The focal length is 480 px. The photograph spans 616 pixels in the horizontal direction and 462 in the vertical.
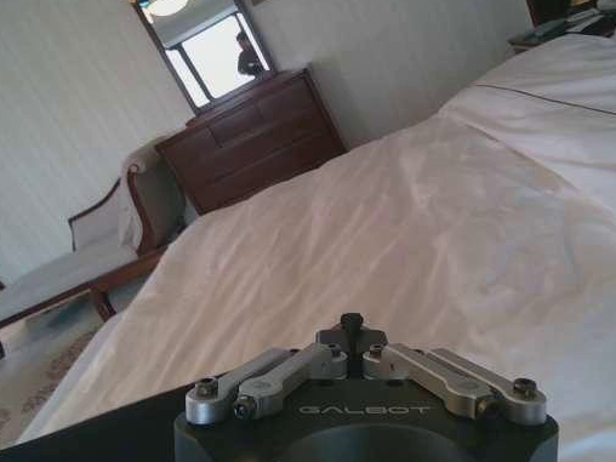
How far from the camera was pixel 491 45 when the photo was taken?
339.1 centimetres

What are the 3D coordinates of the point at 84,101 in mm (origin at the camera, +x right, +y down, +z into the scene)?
(-1704, -991, 3662)

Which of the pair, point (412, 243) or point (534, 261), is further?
point (412, 243)

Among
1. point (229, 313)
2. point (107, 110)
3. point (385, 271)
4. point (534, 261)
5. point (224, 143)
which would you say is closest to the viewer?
point (534, 261)

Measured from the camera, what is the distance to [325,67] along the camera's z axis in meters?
3.506

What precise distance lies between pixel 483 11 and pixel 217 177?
87.52 inches

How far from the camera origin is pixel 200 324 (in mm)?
1038

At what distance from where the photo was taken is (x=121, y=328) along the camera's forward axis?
1.184m

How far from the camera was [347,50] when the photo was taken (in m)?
3.454

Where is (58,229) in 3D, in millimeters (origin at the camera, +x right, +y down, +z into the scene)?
(-2116, -9, 4095)

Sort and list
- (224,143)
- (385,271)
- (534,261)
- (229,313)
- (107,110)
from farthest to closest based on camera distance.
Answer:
1. (107,110)
2. (224,143)
3. (229,313)
4. (385,271)
5. (534,261)

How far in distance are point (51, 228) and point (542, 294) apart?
4267 mm

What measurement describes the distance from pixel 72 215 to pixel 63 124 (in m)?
0.763

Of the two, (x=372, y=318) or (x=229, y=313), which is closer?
(x=372, y=318)

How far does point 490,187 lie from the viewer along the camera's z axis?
0.944 m

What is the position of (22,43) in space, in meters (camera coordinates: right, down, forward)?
(-2.084, -1.375, 3.511)

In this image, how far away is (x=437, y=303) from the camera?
2.403ft

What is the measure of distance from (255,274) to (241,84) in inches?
107.98

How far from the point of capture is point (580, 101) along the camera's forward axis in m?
0.924

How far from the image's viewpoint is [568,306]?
58.3cm

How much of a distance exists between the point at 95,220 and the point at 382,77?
2.549m

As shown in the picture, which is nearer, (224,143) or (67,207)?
(224,143)

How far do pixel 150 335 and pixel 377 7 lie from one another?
300.0 cm
